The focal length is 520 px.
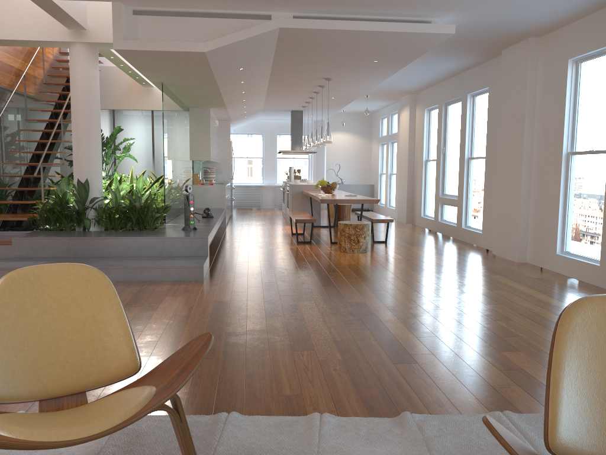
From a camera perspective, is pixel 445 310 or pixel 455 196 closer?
pixel 445 310

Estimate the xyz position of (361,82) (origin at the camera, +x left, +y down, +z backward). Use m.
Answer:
(-0.93, -2.32, -8.39)

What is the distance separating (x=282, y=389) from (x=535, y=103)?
520cm

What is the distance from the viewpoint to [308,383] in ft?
9.11

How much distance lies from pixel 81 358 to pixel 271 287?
10.2 ft

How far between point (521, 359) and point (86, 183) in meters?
5.10

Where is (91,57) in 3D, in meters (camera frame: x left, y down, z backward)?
(2.49, -2.00, -6.18)

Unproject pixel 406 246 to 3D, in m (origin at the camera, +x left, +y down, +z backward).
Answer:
(-1.54, 0.29, -7.80)

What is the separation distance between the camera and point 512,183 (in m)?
6.65

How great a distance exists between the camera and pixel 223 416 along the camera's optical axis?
237cm

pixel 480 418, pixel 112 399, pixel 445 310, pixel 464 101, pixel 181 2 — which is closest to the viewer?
pixel 112 399

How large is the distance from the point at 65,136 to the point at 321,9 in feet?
22.9

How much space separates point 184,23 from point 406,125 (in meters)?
6.79

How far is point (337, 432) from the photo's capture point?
225 centimetres

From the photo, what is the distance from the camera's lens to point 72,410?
1800 millimetres

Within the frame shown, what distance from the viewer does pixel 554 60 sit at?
5.93 m

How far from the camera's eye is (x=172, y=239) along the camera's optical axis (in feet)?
19.1

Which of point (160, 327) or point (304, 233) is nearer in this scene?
point (160, 327)

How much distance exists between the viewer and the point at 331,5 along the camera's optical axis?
5.09 meters

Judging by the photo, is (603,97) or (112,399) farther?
(603,97)

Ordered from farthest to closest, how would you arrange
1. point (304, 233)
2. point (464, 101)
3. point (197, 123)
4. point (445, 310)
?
1. point (197, 123)
2. point (304, 233)
3. point (464, 101)
4. point (445, 310)

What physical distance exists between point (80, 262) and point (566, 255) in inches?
205

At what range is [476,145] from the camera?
27.1 feet
